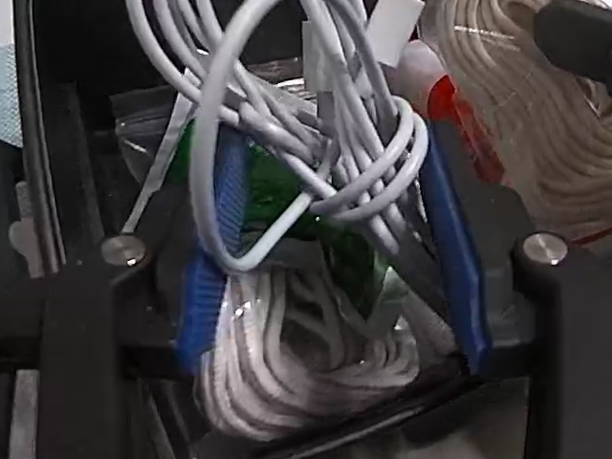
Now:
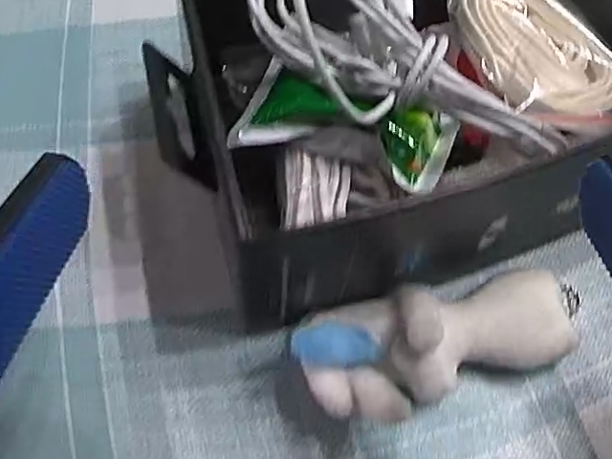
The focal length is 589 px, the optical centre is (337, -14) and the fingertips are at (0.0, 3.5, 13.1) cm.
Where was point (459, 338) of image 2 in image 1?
out of view
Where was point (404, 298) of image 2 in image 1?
out of view
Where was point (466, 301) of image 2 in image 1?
[445, 441]
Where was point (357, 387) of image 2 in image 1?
out of view
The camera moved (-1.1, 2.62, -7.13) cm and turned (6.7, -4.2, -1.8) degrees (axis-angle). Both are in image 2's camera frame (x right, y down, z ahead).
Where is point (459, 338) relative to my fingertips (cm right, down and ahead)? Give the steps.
In image 1: out of view, so can't triangulate
Depth by eye ≈ 15.5 cm
Right of the camera ≈ 3.8 cm
Down from the camera ≈ 10.8 cm
From the fingertips = (right, down, depth) − fingertips = (3.8, 10.8, 15.5) − (0.0, 3.5, 13.1) = (3.8, 7.3, 2.4) cm
Between the fingers? no
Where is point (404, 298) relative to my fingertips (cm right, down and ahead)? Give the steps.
In image 1: out of view, so can't triangulate
Depth by eye ≈ 15.7 cm
Right of the camera ≈ 2.0 cm
Down from the camera ≈ 9.3 cm
From the fingertips = (right, down, depth) − fingertips = (2.0, 9.3, 15.7) − (0.0, 3.5, 13.1) = (2.0, 5.8, 2.6) cm
Between the fingers? no
